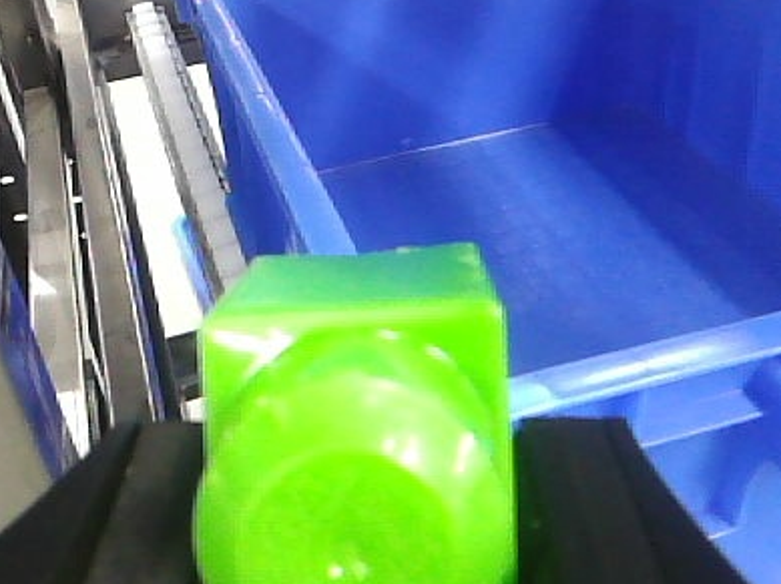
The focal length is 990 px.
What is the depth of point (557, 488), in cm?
9.6
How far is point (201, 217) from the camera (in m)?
0.64
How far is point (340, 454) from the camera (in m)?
0.08
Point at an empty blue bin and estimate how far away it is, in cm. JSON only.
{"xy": [581, 199], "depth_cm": 61.1}
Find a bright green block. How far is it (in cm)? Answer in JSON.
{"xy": [352, 490], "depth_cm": 8.4}
